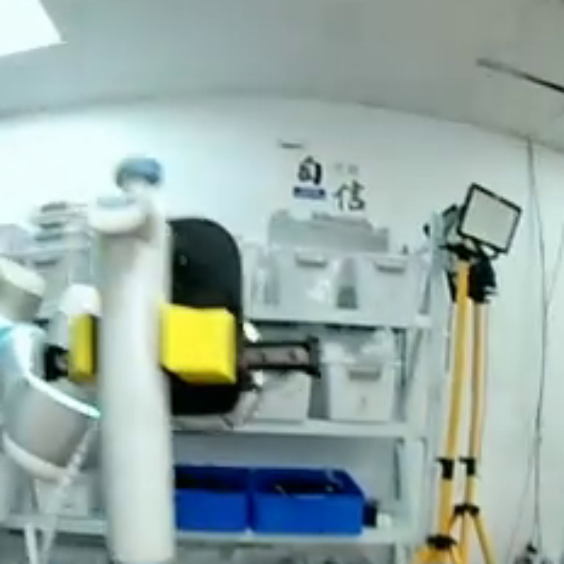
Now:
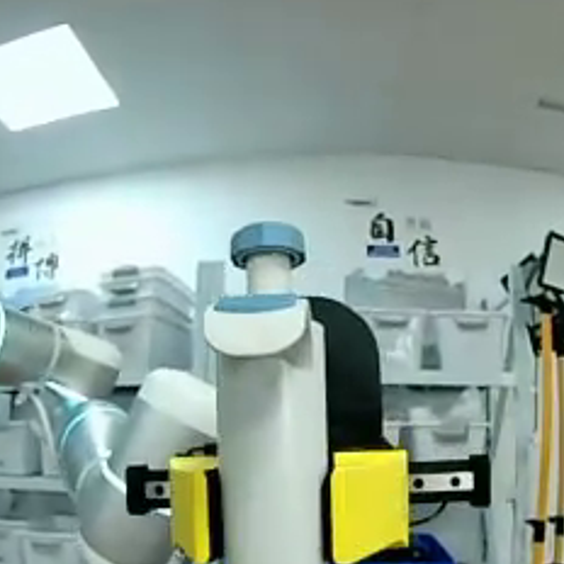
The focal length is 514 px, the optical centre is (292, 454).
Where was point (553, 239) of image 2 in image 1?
[474, 190]
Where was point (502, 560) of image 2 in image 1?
[413, 497]
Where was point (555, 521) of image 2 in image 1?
[466, 461]
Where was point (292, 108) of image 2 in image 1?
[232, 52]
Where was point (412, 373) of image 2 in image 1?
[329, 311]
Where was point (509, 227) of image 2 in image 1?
[435, 178]
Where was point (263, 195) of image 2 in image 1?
[195, 134]
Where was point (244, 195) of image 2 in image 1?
[177, 134]
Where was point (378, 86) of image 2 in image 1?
[319, 36]
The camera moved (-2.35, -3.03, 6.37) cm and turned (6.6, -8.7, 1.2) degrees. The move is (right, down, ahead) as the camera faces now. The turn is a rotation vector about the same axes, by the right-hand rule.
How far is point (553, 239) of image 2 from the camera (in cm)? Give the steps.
Match in image 1: (474, 190)
Lens distortion: too large to triangulate
Depth by eye ~ 142.9 cm
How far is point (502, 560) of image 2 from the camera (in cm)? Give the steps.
Match in image 1: (413, 497)
Lens distortion: too large to triangulate
Depth by eye ~ 215.2 cm
